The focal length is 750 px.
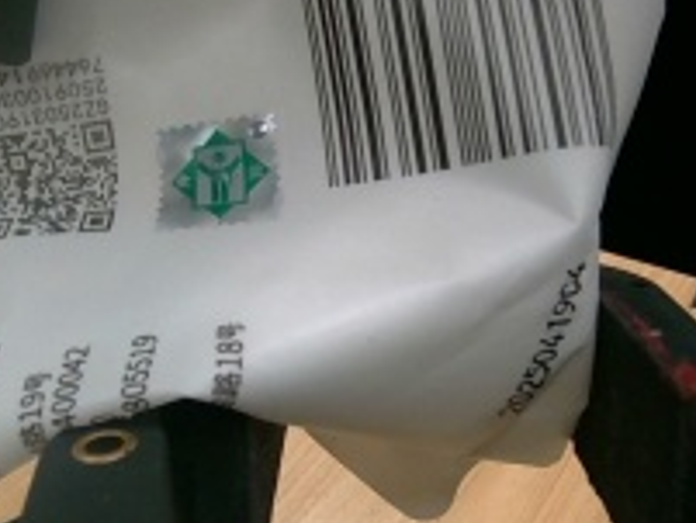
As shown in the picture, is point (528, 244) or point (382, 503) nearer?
point (528, 244)

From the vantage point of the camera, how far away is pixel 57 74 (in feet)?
0.245

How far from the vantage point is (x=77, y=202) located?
7.6 cm

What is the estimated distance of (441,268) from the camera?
0.071 meters

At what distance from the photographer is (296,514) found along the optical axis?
24.3cm

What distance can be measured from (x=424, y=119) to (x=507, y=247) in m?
0.015

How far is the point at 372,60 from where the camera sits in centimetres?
7.5

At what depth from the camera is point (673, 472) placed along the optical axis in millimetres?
68

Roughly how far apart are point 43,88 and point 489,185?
45 millimetres

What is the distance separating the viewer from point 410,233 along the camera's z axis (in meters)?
0.073

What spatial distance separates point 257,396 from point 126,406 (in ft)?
0.039

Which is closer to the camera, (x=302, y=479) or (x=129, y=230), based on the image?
(x=129, y=230)

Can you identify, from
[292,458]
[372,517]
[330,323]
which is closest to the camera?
[330,323]

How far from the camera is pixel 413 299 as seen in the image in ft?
0.228

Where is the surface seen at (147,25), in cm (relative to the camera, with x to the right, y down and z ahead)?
(-2.0, -2.3, 7.4)

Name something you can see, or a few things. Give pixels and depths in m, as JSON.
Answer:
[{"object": "pouch", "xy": [313, 213], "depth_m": 0.075}]

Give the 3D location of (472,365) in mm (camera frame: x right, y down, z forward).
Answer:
(12, 10, 74)
